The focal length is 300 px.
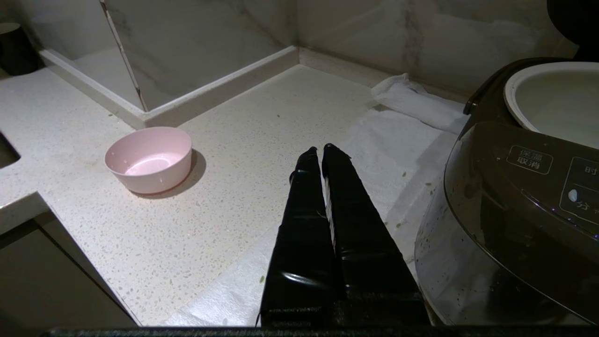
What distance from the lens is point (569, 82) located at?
0.333 meters

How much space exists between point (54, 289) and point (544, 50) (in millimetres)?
936

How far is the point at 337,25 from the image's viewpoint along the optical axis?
66.6 cm

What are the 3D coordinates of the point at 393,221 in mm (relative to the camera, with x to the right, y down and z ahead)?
(124, 69, 389)

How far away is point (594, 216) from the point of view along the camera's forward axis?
0.148m

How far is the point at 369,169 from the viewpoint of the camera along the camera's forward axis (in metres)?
0.464

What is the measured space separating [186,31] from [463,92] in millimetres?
519

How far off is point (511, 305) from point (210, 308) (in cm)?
26.7

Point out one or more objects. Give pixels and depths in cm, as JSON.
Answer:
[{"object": "rice cooker", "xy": [519, 187], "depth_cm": 16.6}]

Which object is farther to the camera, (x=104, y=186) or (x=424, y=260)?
(x=104, y=186)

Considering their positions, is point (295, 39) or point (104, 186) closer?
point (104, 186)

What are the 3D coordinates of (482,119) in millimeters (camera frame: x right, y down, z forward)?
(169, -45, 272)

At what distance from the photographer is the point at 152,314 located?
12.36 inches

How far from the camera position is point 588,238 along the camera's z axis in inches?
5.63

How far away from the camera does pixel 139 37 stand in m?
0.461

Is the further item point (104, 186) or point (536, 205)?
point (104, 186)

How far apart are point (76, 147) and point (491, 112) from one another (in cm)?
62.1

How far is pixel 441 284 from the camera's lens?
236mm
